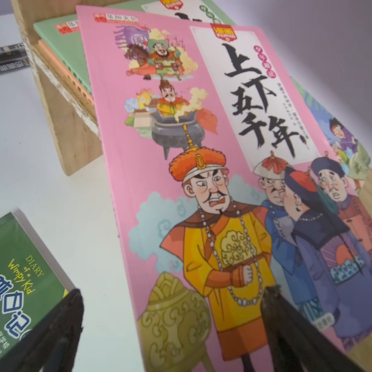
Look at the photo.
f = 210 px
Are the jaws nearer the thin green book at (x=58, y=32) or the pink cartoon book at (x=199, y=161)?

The pink cartoon book.

